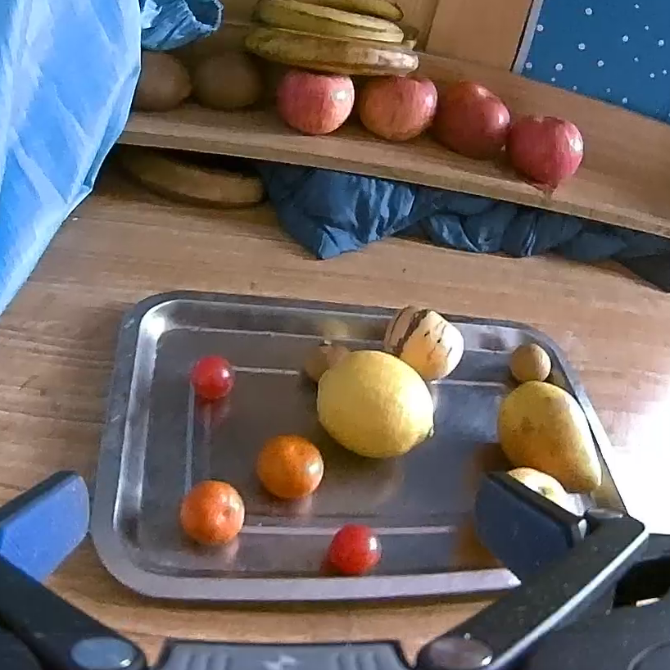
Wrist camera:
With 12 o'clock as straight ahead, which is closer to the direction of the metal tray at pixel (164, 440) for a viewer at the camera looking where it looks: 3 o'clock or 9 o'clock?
9 o'clock
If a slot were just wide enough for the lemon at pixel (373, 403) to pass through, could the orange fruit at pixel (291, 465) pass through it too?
yes
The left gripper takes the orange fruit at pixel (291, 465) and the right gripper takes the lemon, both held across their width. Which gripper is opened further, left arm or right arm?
right arm
